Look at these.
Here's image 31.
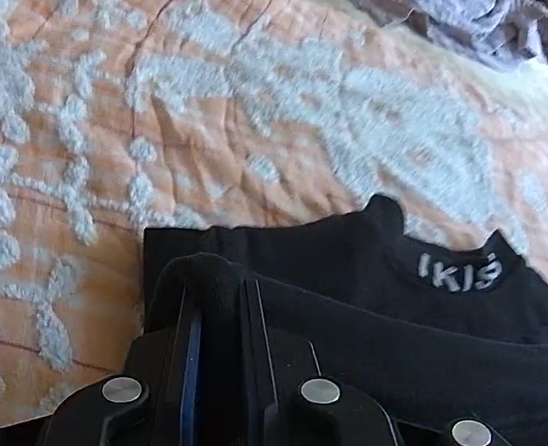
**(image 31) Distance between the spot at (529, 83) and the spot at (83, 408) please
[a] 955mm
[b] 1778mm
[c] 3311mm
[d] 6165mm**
a

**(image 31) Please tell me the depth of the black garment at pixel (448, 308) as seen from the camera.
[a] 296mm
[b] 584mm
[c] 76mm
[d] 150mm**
a

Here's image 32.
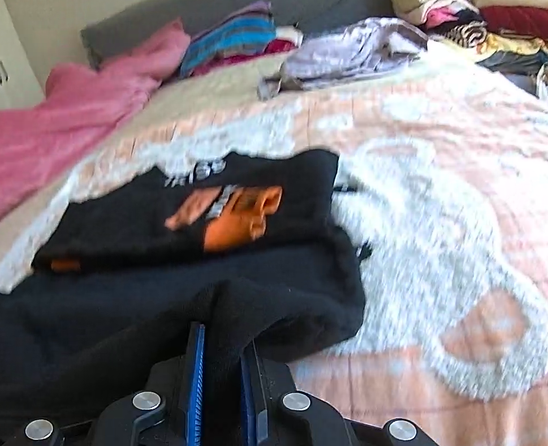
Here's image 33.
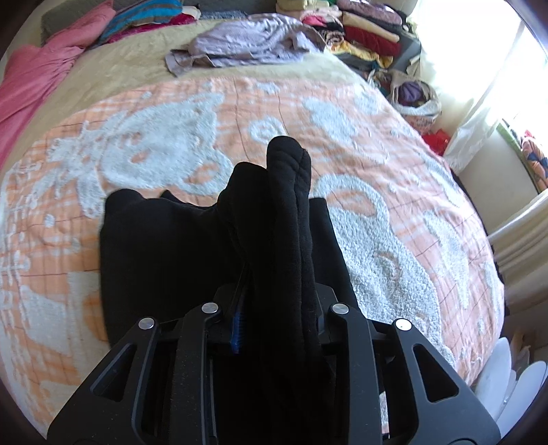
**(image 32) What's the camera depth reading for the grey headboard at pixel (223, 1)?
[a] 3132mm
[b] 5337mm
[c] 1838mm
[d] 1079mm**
c

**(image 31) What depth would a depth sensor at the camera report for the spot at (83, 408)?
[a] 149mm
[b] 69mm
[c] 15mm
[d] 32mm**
b

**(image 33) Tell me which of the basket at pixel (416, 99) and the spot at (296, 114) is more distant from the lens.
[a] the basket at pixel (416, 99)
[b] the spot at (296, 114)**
a

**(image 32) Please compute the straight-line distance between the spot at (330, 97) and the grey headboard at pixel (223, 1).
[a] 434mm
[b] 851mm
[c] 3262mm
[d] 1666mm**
d

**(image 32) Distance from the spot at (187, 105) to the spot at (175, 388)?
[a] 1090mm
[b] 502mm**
a

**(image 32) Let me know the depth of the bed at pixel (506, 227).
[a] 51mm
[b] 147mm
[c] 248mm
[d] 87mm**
c

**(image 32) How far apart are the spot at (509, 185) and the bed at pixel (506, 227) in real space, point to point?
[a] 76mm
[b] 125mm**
a

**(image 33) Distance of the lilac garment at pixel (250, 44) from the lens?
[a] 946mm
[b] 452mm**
b

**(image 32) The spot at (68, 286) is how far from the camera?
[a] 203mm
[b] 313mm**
b

